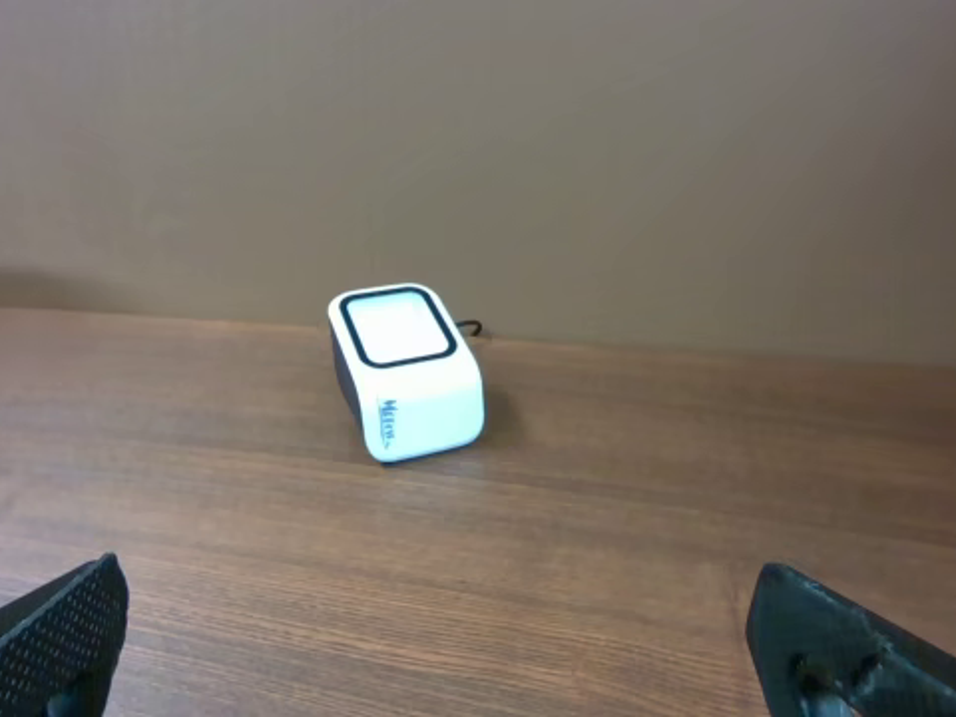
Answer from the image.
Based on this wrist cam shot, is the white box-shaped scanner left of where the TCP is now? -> Yes.
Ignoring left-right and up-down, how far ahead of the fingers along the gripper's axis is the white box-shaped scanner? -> 33.1cm.
